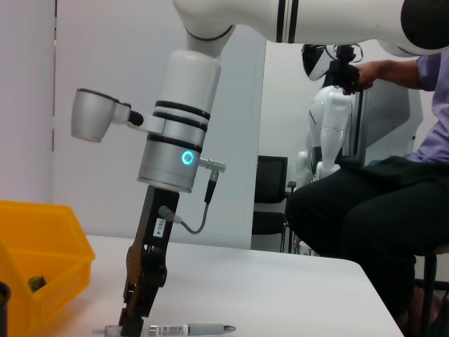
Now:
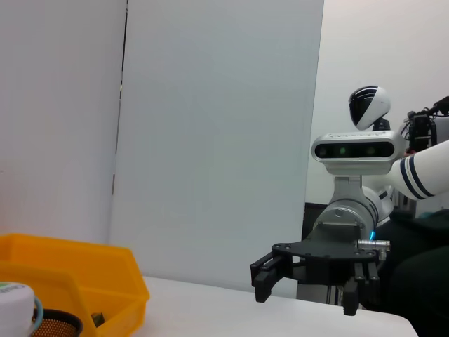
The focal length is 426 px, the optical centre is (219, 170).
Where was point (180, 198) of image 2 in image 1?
[128, 152]
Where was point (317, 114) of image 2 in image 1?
[270, 66]
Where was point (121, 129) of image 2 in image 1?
[58, 78]
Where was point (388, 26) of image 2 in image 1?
out of view
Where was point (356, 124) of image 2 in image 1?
[309, 75]
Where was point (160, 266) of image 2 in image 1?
[109, 224]
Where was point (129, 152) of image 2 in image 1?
[68, 104]
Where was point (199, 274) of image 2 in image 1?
hidden
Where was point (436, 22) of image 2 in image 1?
out of view
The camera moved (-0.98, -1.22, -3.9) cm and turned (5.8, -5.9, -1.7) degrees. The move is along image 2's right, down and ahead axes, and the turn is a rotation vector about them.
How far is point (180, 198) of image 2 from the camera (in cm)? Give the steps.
In image 1: (128, 152)
Lens distortion: small
Without the rotation = (128, 152) rotated by (-5.8, 5.9, 1.7) degrees = (173, 193)
Shift in x = 173 − 180 = -7 px, too small to triangulate
Depth ≈ 87.7 cm
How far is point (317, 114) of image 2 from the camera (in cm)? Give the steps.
In image 1: (270, 66)
Lens distortion: small
Without the rotation = (270, 66) rotated by (-5.8, 5.9, 1.7) degrees = (316, 112)
Shift in y = 112 − 114 = -2 px, too small to triangulate
Depth ≈ 276.9 cm
